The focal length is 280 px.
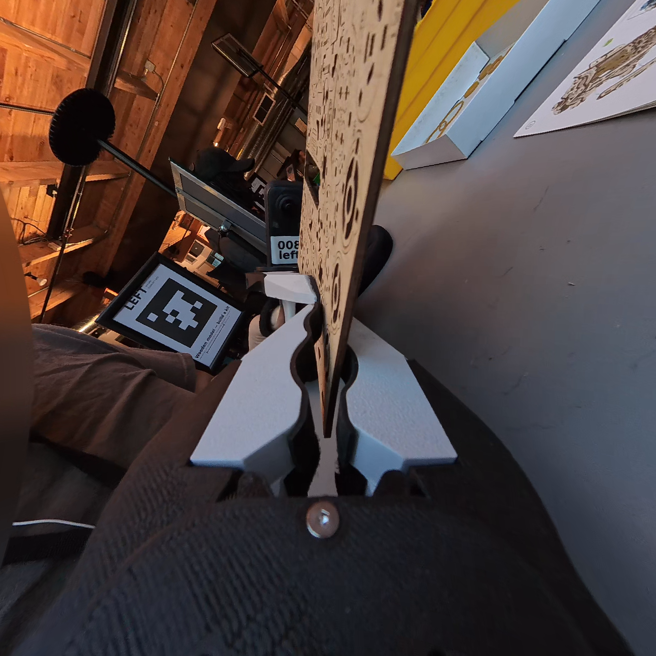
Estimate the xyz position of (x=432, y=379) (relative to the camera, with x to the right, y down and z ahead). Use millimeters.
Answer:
(33, 16, 86)

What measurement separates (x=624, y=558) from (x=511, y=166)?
0.23 m

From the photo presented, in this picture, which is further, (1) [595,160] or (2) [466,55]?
(2) [466,55]

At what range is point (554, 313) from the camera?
0.12 metres

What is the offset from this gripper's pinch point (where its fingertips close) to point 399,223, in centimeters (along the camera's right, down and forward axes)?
(8.7, -11.1, 17.5)

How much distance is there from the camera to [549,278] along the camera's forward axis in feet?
0.42

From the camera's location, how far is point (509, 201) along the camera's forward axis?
0.18m

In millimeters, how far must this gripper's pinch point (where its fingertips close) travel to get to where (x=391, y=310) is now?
100

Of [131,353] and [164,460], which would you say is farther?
[131,353]

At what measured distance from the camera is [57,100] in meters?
2.98

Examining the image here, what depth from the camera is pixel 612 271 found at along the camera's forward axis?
0.11 m

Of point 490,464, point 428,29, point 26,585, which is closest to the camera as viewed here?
point 490,464

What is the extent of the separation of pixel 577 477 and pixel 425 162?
0.37 m

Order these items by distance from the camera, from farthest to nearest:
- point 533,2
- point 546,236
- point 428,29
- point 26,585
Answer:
point 428,29
point 533,2
point 26,585
point 546,236

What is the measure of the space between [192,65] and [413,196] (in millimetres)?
5465

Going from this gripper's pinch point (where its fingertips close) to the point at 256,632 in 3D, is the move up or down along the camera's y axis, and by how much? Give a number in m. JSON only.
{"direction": "down", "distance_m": 0.056}

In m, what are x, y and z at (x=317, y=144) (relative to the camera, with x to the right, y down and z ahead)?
(-0.005, -0.092, 0.138)

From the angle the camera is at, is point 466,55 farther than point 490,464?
Yes

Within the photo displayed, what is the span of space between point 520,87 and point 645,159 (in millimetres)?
193

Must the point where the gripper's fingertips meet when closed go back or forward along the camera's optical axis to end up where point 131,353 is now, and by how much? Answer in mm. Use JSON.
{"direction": "forward", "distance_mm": 226}

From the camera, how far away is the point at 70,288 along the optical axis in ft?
16.12

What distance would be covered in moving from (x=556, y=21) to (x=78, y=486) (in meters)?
0.56

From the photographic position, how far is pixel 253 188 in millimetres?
1681

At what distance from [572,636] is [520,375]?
0.308 feet

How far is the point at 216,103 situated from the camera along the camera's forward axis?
171.77 inches

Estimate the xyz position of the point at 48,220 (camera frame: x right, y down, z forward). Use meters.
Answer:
(-3.812, -1.465, 3.752)

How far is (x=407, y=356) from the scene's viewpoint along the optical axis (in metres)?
0.18
